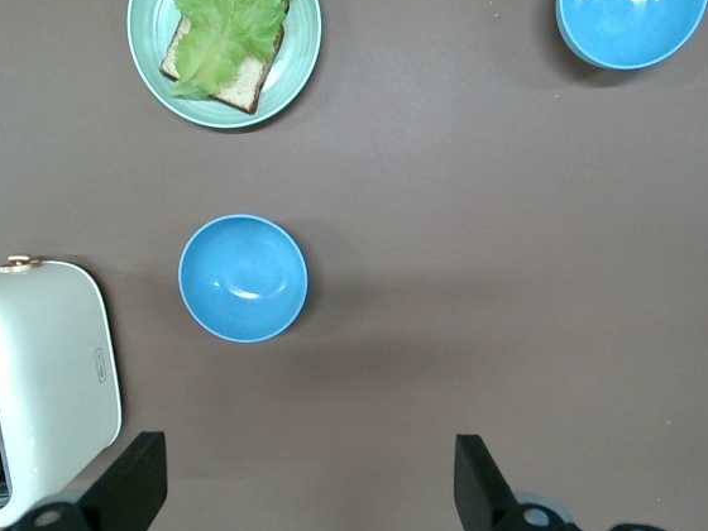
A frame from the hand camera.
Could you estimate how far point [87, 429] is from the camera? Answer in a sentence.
The distance from the camera to point [87, 429] comes out to 50.5 cm.
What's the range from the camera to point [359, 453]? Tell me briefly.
From the lens, point [359, 453] is about 59.2 cm away.
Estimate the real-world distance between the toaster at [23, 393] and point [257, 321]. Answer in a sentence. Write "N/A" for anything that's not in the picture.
The toaster at [23, 393] and point [257, 321] sit about 22.0 cm from each other.
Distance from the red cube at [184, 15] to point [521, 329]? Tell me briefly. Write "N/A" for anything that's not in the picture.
N/A
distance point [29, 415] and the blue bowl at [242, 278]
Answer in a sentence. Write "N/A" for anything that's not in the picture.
The direct distance between point [29, 415] and the blue bowl at [242, 278] works out to 23.3 cm.
